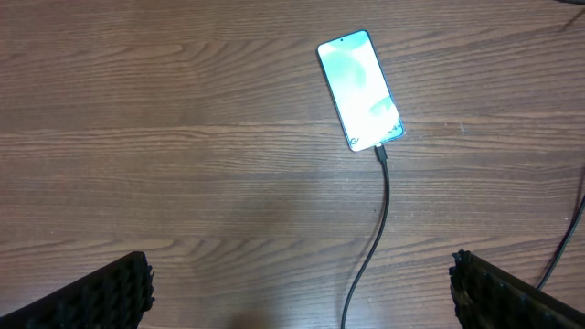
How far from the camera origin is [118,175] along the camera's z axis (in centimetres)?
43.0

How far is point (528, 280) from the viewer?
38.3cm

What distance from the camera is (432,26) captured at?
1.345ft

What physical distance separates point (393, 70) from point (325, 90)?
97 millimetres

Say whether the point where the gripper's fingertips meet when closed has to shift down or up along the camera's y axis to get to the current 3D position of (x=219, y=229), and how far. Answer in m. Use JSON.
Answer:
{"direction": "down", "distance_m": 0.057}

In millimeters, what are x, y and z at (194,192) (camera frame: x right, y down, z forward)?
(-140, 39, 421)

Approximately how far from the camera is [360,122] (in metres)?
0.40

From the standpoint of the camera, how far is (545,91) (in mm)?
394

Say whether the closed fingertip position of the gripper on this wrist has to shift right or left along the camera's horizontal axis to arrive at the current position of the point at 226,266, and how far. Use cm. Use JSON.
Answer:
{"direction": "left", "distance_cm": 9.2}

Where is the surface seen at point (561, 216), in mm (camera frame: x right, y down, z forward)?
(351, 67, 384)

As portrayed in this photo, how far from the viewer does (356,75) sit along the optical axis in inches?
15.91

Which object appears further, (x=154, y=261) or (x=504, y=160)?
(x=154, y=261)

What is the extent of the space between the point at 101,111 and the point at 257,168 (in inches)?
9.86

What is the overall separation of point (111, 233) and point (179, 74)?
0.25 meters

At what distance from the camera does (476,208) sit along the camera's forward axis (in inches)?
15.43

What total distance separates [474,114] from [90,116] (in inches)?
21.63

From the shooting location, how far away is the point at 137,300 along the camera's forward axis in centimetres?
9.0

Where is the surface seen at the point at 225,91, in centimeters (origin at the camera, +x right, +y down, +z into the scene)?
(-9.7, -10.5, 42.5)

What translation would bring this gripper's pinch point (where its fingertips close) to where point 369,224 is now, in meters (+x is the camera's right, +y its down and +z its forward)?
(0.104, 0.046, 0.305)

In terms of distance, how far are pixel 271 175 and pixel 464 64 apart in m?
0.31

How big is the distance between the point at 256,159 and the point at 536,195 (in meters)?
0.38

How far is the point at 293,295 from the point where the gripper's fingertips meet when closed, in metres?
0.34

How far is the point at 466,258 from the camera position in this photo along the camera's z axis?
0.08 m
